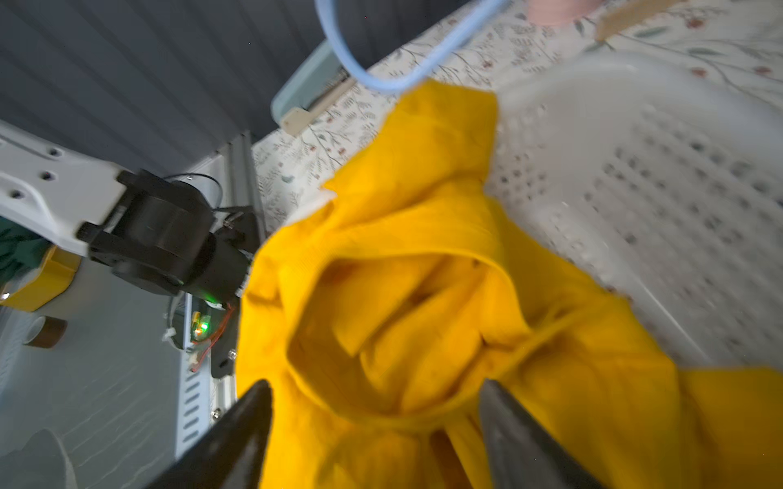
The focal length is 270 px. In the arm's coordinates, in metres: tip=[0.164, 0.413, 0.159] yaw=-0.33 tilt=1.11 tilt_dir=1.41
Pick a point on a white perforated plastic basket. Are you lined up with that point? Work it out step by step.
White perforated plastic basket: at (636, 169)
Where the gripper would land if it went straight down: (413, 411)
Gap right in the picture ~ 0.154 m
Gap up in the picture ~ 0.126 m
Picture right, in the arm's axes = (cos(yaw), sin(yaw)) = (cos(-0.33), sin(-0.33)) = (0.946, -0.324)
Picture up, in the arm's axes = (-sin(yaw), cos(yaw)) = (0.324, 0.946)
Move = gap right * picture right + gap up * picture up = 0.154 * (0.946, -0.324) + 0.126 * (0.324, 0.946) = (0.187, 0.069) m
Goal = tip + move = (0.164, 0.413) + (0.187, 0.069) = (0.351, 0.482) m
Distance to move = sqrt(0.187**2 + 0.069**2) = 0.199 m
Lined up (within 0.02 m)? 0.199 >= 0.02, so no
